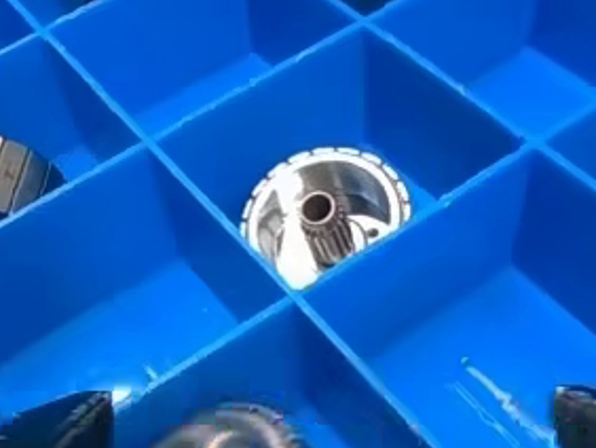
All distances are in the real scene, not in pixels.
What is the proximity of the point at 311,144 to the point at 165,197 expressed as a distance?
0.125ft

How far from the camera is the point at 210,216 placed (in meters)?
0.158

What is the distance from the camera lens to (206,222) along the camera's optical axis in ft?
0.531

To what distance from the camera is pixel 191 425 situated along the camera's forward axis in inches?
5.16

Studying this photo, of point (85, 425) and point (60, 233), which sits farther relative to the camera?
point (60, 233)

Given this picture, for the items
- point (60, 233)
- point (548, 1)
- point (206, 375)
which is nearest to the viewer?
point (206, 375)

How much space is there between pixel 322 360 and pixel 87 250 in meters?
0.059

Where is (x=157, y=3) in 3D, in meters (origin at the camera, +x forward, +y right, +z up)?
(0.204, -0.034, 0.052)

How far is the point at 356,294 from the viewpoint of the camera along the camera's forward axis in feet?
0.493

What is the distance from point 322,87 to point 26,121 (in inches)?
2.75

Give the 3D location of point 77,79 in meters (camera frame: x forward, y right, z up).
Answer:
(0.186, -0.049, 0.032)

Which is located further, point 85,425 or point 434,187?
point 434,187

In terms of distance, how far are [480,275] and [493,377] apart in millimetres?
22

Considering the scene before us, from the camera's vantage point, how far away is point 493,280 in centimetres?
17.7

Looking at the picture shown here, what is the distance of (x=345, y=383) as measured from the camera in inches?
5.41

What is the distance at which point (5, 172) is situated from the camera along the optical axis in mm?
172

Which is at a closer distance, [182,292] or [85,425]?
[85,425]

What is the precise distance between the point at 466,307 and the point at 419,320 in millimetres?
11

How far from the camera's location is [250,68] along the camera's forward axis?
0.224m

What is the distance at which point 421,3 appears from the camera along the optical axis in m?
0.190

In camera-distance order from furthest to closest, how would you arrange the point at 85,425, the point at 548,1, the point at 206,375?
the point at 548,1 → the point at 206,375 → the point at 85,425

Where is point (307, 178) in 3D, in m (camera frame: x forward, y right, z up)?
(0.177, 0.002, 0.009)

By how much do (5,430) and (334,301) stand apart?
0.239ft
